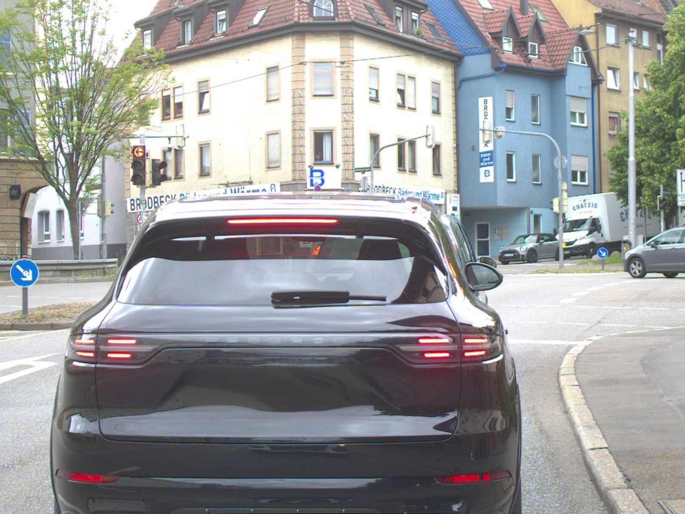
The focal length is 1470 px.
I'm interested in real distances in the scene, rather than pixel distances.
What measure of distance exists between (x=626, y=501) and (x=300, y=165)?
6204 cm

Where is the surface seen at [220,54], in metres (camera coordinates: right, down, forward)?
(-6.25, -10.25, 74.75)

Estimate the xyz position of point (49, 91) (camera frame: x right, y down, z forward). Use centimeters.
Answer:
(-1159, -654, 5794)

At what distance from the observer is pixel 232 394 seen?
5605mm

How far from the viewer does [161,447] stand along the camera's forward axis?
5544 mm

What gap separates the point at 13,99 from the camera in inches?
2242

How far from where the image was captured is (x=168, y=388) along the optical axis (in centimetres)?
564

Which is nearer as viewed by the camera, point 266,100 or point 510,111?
point 266,100

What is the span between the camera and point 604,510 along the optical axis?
789 cm

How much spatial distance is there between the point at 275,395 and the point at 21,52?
176 feet

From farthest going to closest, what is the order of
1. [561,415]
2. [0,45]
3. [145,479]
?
[0,45] > [561,415] > [145,479]

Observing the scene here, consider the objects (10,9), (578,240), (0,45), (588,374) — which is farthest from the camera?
(578,240)

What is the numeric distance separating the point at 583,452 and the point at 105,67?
1802 inches

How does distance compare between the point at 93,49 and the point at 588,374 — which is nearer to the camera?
the point at 588,374

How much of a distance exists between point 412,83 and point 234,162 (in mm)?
9803

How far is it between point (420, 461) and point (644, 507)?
2.39 m

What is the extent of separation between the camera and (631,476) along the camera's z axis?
844 centimetres

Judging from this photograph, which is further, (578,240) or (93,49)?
(578,240)

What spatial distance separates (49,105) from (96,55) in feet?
12.9

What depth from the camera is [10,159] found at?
186 feet

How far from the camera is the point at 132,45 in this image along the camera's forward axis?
49475 mm

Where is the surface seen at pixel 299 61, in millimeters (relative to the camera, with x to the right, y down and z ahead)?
(-2059, -9207, 69615)

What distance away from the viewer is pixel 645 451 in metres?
9.11
